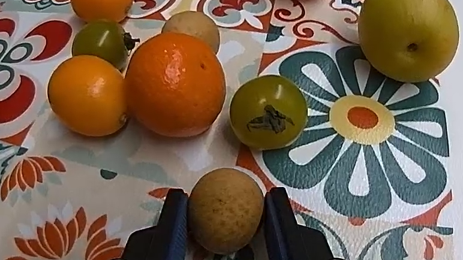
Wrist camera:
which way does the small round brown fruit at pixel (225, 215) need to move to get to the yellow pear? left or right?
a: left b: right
b
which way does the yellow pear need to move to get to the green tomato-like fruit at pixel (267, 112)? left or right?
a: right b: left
b
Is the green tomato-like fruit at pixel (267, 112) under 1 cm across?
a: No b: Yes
a
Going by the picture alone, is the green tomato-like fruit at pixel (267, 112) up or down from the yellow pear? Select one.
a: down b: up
a
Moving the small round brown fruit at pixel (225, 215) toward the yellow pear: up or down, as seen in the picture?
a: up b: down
a
